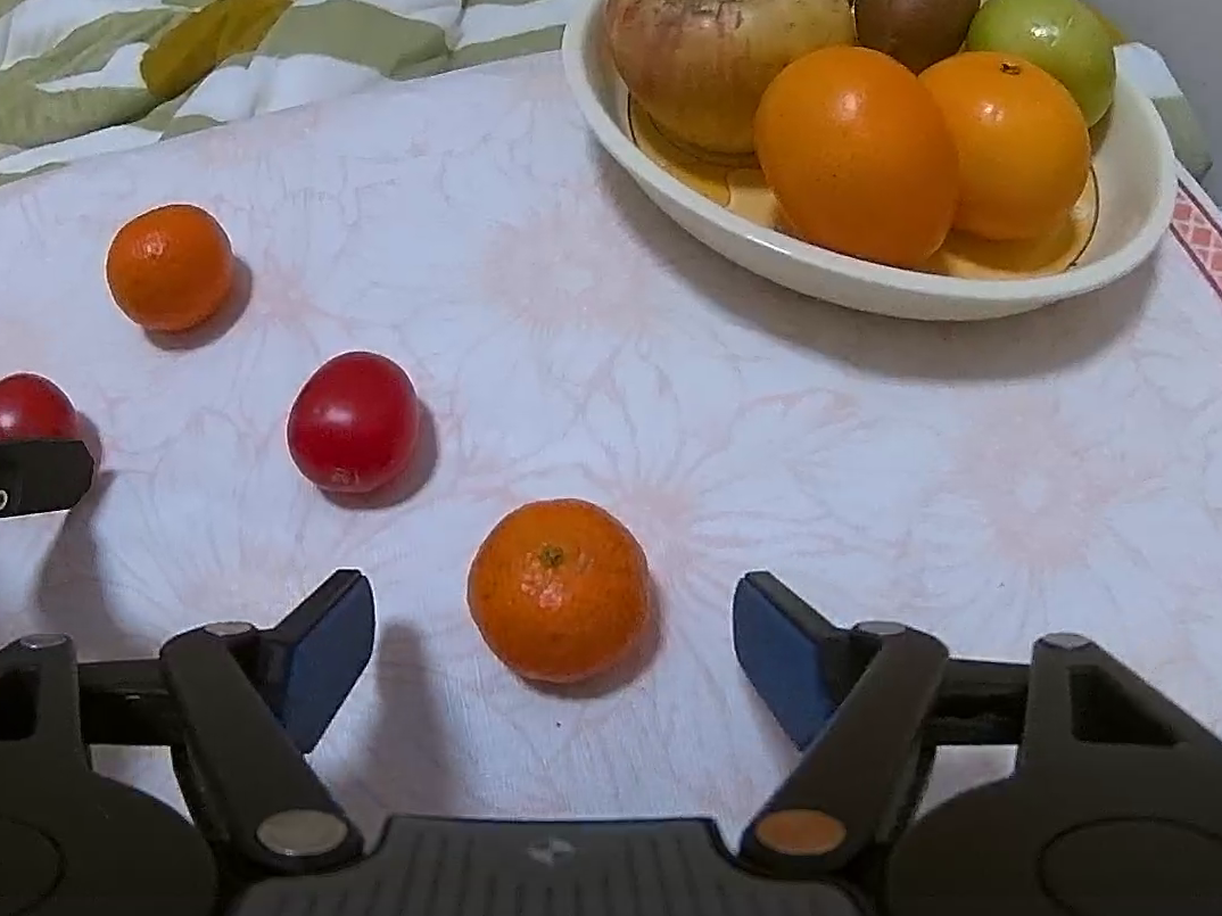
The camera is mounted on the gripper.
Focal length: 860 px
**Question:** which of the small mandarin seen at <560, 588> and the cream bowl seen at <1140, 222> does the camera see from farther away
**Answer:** Measured from the camera, the farther of the small mandarin seen at <560, 588> and the cream bowl seen at <1140, 222> is the cream bowl.

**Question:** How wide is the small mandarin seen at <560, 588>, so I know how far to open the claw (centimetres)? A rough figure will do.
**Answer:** The small mandarin seen at <560, 588> has a width of 3 centimetres.

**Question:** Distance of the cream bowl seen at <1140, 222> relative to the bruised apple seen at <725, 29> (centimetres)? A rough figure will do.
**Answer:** A straight line from the bruised apple seen at <725, 29> to the cream bowl seen at <1140, 222> would be 13 centimetres long.

